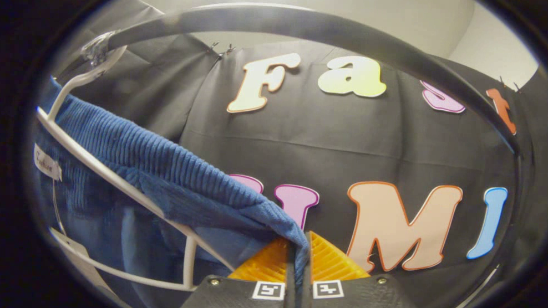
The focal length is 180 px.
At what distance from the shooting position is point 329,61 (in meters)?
0.616

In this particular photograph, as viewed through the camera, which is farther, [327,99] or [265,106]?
[265,106]

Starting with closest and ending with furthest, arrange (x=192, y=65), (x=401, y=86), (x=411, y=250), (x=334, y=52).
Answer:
1. (x=411, y=250)
2. (x=401, y=86)
3. (x=334, y=52)
4. (x=192, y=65)

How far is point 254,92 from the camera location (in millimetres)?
662

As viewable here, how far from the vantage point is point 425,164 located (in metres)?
0.354

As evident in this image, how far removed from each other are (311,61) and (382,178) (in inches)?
23.49

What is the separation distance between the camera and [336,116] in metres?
0.502

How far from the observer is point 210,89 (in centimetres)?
79.1

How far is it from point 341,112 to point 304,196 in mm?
309

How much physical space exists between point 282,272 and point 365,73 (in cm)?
69.5

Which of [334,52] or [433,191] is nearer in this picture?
[433,191]

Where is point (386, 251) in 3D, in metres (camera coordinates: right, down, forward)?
(0.276, 0.285, 0.314)

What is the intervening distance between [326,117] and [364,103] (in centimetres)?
13.7

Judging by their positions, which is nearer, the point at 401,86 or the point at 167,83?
the point at 401,86

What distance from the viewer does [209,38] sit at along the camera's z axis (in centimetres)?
87.5

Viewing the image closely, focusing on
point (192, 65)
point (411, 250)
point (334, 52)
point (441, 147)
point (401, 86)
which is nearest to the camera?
point (411, 250)

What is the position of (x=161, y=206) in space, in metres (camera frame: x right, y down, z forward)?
(-0.086, 0.043, 0.108)

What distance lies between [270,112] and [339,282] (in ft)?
1.915

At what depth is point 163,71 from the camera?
0.631 metres

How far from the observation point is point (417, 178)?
35.1 centimetres

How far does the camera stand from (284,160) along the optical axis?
0.502 m

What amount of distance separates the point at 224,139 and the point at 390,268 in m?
0.704

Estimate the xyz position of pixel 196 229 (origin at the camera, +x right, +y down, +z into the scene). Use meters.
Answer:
(-0.064, 0.067, 0.119)
